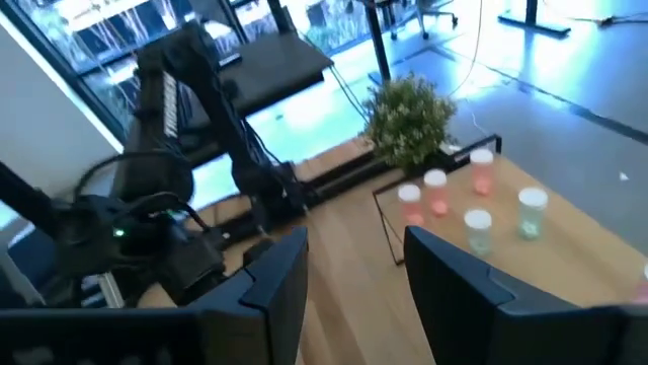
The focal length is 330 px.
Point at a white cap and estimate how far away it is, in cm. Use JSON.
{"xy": [478, 219], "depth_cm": 33.9}
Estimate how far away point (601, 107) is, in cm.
185.0
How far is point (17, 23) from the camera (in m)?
2.512
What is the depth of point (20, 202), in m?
0.530
